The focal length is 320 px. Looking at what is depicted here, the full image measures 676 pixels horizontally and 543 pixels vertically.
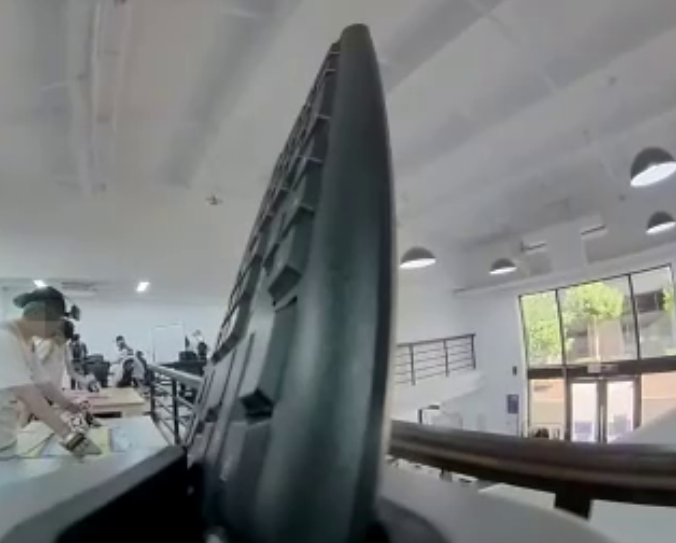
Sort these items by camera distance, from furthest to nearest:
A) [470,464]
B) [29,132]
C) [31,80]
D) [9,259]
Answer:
[9,259] → [29,132] → [31,80] → [470,464]

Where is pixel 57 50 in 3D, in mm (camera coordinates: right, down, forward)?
(-1935, -1753, 1568)

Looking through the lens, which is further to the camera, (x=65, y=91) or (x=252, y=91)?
(x=252, y=91)

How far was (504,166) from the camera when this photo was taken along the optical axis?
186.29 inches

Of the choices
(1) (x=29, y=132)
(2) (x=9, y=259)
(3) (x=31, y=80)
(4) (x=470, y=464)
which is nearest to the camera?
(4) (x=470, y=464)

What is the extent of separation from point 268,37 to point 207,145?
1490mm

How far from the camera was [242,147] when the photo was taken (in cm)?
358.6

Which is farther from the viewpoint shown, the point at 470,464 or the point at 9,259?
the point at 9,259

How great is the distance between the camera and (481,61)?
3013mm

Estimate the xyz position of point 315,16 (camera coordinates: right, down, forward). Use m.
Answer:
(-0.050, -2.004, 2.259)

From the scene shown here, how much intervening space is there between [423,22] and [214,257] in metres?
3.934

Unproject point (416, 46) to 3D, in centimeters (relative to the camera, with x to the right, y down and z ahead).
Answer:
(83.2, -204.2, 280.9)

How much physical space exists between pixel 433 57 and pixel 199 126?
2412 mm

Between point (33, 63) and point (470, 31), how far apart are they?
3705mm

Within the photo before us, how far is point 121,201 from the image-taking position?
3746mm

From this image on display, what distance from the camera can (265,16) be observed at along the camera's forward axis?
2127 millimetres

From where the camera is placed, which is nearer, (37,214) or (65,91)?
(65,91)

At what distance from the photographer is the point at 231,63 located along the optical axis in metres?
2.457

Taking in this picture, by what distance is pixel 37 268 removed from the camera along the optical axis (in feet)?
10.193

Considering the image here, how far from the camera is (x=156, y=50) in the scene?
203.5 cm

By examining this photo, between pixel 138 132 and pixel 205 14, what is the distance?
59.59 inches

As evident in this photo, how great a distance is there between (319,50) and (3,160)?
352.3 centimetres

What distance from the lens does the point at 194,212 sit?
14.516 ft
